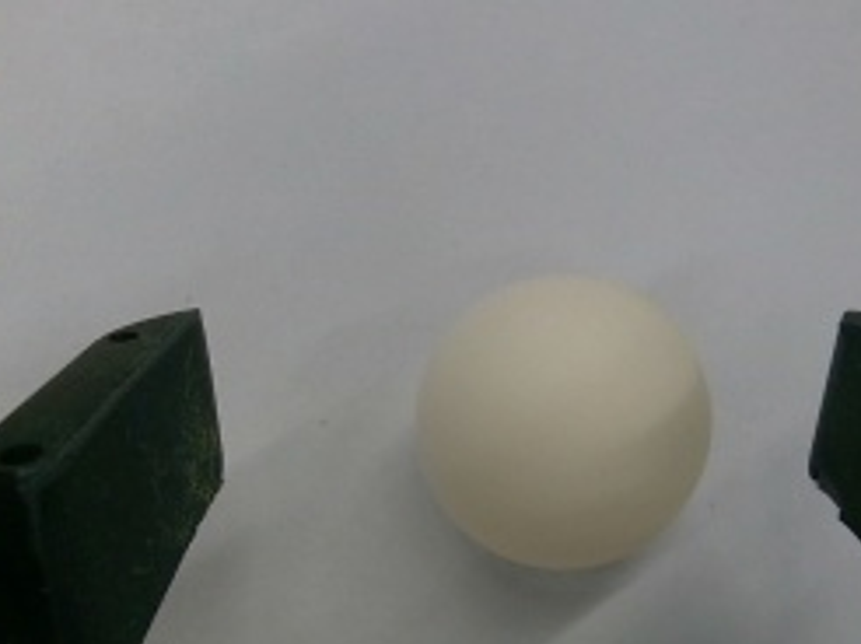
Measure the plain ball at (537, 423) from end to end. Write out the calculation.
Physical span ≈ 3.7 cm
Edges: (418, 423), (712, 423)
Apparent span = 712 - 418 = 294 px
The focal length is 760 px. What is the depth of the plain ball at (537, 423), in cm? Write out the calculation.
Depth = focal length × physical span / apparent span = 760 × 3.7 / 294 = 9.6 cm
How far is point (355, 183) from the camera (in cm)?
13.7
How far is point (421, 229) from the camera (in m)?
0.135
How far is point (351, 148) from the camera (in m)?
0.140
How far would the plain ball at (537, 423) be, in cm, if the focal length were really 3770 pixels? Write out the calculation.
Depth = focal length × physical span / apparent span = 3770 × 3.7 / 294 = 47.4 cm
